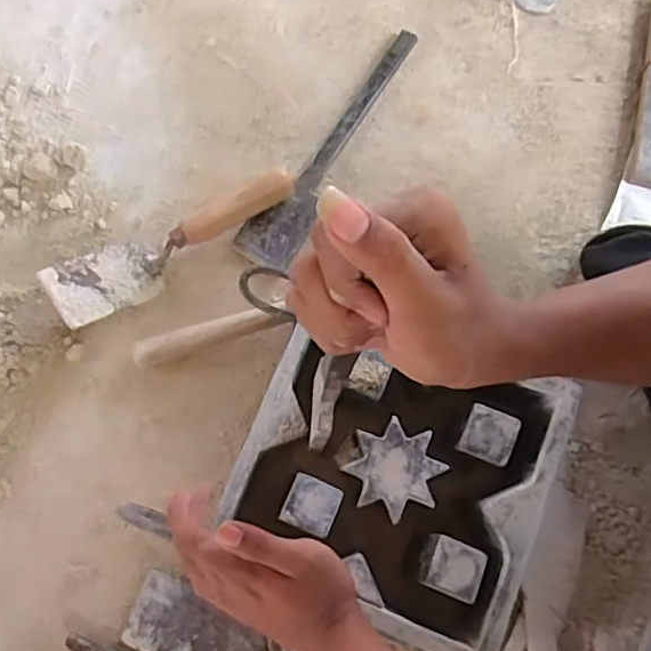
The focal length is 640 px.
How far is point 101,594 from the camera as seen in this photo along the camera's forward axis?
22.87 inches

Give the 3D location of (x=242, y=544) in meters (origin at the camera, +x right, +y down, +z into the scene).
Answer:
(-0.055, 0.144, 0.412)

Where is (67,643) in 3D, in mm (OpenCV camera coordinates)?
(-232, 286, 553)

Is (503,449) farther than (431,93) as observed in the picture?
No

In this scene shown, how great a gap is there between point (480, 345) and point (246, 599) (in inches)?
9.89

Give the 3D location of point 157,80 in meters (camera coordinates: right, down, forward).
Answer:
(-0.194, -0.280, 0.738)

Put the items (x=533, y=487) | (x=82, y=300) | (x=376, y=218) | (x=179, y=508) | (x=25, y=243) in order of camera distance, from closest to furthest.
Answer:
(x=376, y=218), (x=179, y=508), (x=533, y=487), (x=82, y=300), (x=25, y=243)

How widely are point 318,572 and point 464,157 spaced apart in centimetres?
48.0

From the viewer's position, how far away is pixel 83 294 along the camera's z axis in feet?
2.033

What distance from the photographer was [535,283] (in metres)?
0.677

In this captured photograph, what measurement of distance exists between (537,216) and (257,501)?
0.424m

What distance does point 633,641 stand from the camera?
0.575 metres

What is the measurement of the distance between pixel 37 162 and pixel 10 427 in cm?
29.0

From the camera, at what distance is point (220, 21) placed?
29.67 inches

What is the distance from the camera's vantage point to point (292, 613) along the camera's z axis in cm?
40.7

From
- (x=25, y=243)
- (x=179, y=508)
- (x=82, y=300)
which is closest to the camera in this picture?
(x=179, y=508)

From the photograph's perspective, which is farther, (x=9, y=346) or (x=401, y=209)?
(x=9, y=346)

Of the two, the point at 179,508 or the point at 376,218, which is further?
the point at 179,508

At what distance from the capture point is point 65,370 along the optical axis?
0.641m

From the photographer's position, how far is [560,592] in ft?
1.923

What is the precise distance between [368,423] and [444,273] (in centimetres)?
30.3

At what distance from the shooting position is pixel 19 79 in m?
0.734

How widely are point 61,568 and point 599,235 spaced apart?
0.623 m
